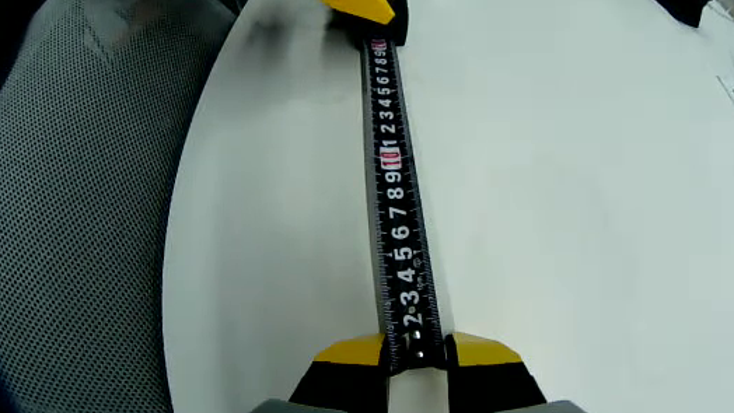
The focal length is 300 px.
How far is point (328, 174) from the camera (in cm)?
16.2
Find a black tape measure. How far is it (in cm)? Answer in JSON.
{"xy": [405, 284], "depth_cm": 12.1}
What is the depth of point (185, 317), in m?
0.13
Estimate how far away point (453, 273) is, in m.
0.14
